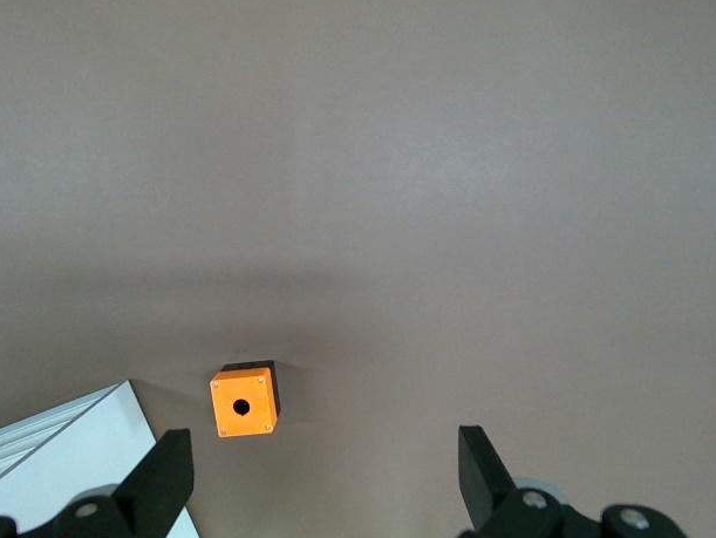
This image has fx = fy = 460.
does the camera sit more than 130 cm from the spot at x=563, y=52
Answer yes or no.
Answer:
No
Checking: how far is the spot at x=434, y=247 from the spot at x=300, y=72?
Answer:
28.9 cm
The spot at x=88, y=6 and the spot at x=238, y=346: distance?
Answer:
48.5 cm
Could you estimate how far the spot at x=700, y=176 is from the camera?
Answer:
59.8 cm
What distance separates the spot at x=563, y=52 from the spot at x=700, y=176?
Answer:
24.7 cm
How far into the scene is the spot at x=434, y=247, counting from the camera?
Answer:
61.6 cm
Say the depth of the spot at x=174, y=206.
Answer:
61.1 cm
